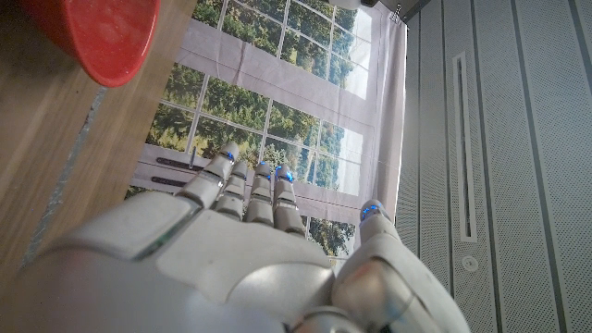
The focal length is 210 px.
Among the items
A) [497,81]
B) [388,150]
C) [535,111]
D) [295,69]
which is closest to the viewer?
[295,69]

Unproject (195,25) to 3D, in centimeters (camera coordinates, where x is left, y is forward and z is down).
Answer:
(30.9, 61.5, -40.8)

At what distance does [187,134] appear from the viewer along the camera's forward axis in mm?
563

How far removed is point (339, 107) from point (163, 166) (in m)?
0.613

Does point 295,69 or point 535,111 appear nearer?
point 295,69

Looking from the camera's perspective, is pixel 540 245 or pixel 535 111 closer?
pixel 540 245

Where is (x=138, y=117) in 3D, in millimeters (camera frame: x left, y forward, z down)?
(334, 429, -107)

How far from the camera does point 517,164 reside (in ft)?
3.453

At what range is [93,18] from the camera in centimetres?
20.2

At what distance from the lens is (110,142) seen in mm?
343

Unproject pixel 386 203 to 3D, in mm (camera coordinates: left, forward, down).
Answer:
(-346, 828, 112)

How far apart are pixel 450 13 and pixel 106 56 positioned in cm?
222.6

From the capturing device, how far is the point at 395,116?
90.8 centimetres

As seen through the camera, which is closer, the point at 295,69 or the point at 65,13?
the point at 65,13

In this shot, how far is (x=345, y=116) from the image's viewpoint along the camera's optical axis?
814mm

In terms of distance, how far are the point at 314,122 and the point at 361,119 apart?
8.67 inches

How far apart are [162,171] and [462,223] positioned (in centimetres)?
148.4

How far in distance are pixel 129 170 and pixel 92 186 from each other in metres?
0.156

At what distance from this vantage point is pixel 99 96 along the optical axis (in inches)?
10.92

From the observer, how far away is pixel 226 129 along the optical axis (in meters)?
0.611

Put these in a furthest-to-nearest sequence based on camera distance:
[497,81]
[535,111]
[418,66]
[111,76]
[418,66], [497,81], [535,111], [111,76]

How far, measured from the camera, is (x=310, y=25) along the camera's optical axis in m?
0.797

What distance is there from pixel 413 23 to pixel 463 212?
5.521 feet
